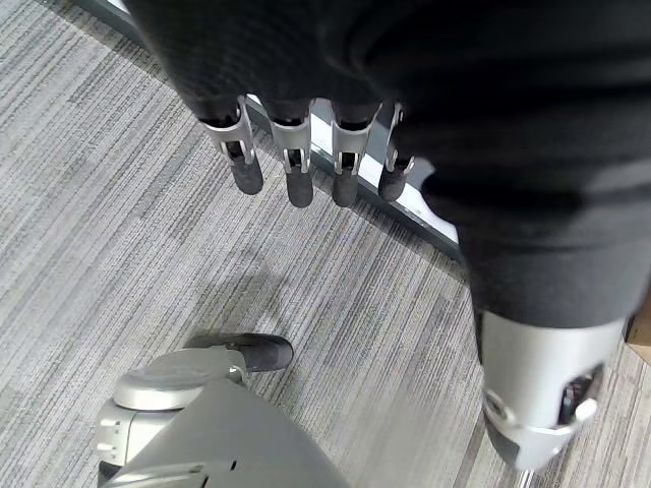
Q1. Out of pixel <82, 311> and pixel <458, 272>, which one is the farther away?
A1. pixel <458, 272>

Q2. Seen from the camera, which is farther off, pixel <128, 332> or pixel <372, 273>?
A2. pixel <372, 273>

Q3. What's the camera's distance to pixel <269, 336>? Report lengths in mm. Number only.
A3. 546

